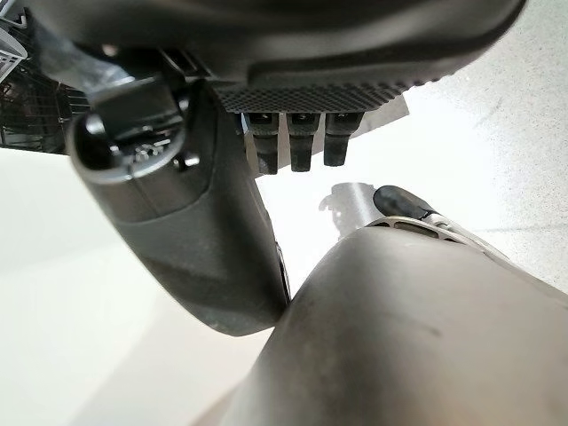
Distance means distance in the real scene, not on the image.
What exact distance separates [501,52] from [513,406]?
73.5cm

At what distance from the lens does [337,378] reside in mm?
68

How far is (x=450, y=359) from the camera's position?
6.9cm

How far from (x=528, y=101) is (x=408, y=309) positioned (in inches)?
26.85

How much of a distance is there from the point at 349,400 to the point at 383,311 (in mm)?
30

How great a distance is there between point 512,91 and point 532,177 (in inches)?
7.01

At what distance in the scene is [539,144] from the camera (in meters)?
0.520

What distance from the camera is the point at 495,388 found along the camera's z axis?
6.4 cm

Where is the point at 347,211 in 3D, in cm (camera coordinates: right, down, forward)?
(14.9, -2.4, 62.0)

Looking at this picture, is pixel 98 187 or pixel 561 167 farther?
pixel 561 167

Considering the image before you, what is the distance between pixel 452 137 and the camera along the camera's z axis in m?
0.565

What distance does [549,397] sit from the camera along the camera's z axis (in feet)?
0.209

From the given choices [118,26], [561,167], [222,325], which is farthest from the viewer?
[561,167]

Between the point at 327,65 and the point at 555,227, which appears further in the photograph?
the point at 555,227

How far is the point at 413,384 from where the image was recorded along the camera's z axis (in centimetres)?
6.3

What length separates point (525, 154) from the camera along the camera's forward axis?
0.528 meters

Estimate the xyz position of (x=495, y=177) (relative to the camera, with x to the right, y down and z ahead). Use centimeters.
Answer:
(43.1, -9.2, 54.4)

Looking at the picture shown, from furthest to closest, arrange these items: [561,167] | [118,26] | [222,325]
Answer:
[561,167], [222,325], [118,26]

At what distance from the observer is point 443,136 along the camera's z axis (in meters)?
0.570

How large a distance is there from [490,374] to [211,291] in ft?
0.242

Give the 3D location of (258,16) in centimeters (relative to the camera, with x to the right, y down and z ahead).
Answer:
(-0.4, -3.2, 4.2)
